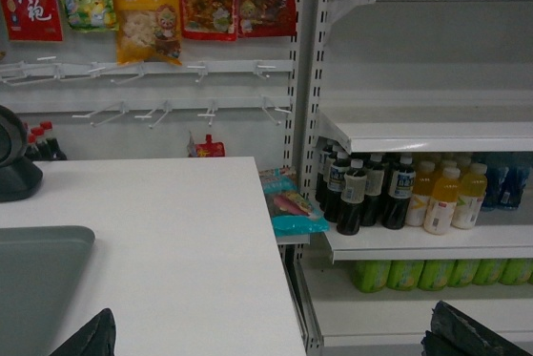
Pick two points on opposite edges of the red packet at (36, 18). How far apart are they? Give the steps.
True size ≈ 14.2 cm
Edges: (5, 18), (60, 18)
Size in the image = 60 - 5 = 55 px
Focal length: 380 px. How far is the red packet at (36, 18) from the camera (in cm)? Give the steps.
Distance = focal length × true size / size in the image = 380 × 14.2 / 55 = 98.1 cm
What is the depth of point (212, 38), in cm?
102.4
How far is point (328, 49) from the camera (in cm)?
108.9
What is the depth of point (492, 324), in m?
1.124
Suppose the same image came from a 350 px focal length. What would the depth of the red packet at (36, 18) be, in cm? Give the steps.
Distance = focal length × true size / size in the image = 350 × 14.2 / 55 = 90.4 cm
